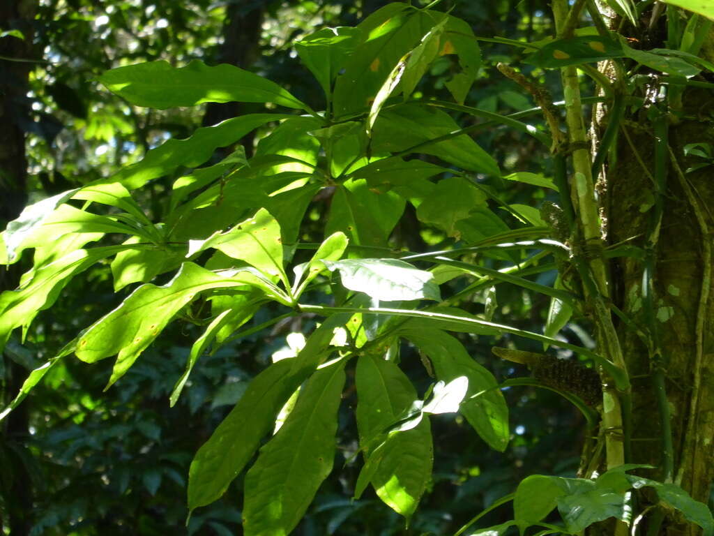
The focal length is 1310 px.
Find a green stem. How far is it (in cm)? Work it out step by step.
Pixel: (650, 295)
Edge pixels: (653, 109), (664, 481)
Apparent size = √((664 − 653)² + (481 − 109)²) = 372 px
True size ≈ 31.4 cm
Depth = focal length × true size / apparent size = 1310 × 31.4 / 372 = 110.6 cm
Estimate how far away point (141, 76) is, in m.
1.19
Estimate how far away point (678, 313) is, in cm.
114.0
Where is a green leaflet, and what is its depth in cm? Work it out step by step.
Pixel: (192, 85)
Edge pixels: (99, 79), (305, 105)
Apparent size = √((305 − 99)² + (105 − 79)²) = 208 px
True size ≈ 18.9 cm
Depth = focal length × true size / apparent size = 1310 × 18.9 / 208 = 119.0 cm
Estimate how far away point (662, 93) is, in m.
1.20
